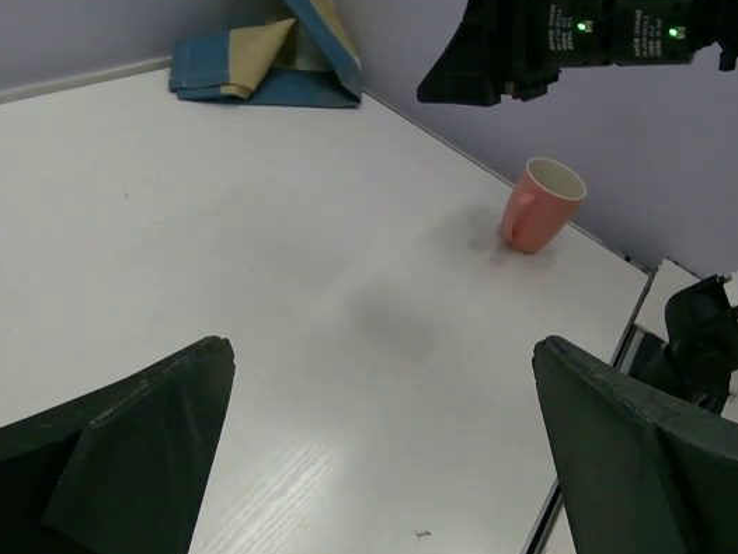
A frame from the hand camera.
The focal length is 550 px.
1. How far is the point at [278, 323] from me, looking through this camera?
The point at [278, 323] sits 51.2 cm from the camera.
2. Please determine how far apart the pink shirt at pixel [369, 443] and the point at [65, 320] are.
I can't see the pink shirt here.
3. Is the camera closer to the pink cup at pixel [540, 205] than to the point at [420, 136]?
Yes
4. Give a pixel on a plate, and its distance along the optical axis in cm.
There isn't a plate in this view.
